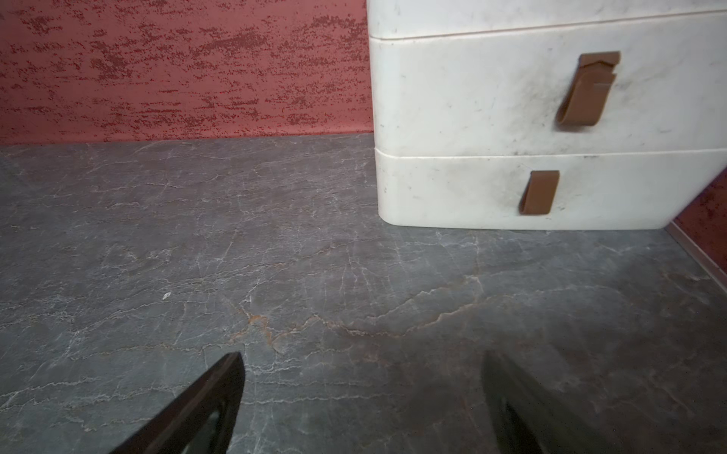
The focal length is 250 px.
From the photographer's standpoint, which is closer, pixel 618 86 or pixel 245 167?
pixel 618 86

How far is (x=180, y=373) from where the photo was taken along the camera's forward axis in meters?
0.18

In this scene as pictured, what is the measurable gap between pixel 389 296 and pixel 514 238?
130 mm

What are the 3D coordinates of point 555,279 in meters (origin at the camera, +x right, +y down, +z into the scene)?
(0.160, 0.044, 0.207)

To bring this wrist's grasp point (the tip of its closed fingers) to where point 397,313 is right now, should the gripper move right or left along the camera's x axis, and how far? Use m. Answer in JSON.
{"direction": "right", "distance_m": 0.029}

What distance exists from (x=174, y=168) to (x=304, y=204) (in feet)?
0.78

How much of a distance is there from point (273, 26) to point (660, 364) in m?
0.50

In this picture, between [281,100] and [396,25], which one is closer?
[396,25]

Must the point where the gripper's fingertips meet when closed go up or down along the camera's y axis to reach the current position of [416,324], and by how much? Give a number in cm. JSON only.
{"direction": "down", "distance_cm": 2.1}

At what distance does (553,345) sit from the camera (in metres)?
0.17

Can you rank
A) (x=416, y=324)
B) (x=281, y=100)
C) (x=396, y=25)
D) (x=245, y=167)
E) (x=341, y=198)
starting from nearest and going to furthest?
(x=396, y=25) < (x=416, y=324) < (x=341, y=198) < (x=245, y=167) < (x=281, y=100)

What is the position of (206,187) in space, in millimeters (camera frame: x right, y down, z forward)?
(-205, -44, 344)

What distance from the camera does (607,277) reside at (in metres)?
0.20

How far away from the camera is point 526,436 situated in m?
0.08

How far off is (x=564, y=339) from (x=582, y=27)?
0.18 m

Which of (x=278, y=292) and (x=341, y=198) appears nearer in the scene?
(x=278, y=292)

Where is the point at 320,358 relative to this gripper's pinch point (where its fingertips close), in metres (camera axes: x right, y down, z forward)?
(-0.028, 0.041, 0.087)

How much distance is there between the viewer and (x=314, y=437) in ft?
0.50

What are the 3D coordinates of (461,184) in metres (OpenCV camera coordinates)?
(0.089, -0.030, 0.220)

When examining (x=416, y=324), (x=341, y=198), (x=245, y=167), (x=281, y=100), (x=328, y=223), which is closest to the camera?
(x=416, y=324)

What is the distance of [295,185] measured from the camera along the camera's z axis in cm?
32.7

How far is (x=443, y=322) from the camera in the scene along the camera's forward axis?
0.627ft

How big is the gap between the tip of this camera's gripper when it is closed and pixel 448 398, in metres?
0.10

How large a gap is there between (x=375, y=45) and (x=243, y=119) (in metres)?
0.36

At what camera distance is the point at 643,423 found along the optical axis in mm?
143

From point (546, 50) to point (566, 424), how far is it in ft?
0.58

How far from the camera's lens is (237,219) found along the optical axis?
0.29m
